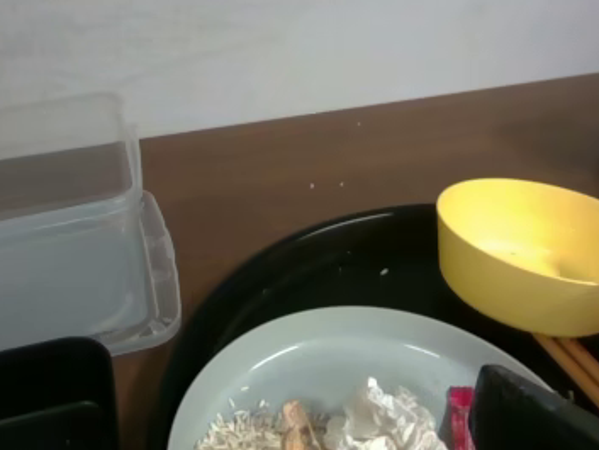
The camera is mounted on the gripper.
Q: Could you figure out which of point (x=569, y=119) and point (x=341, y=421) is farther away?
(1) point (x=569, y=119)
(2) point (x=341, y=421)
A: (1) point (x=569, y=119)
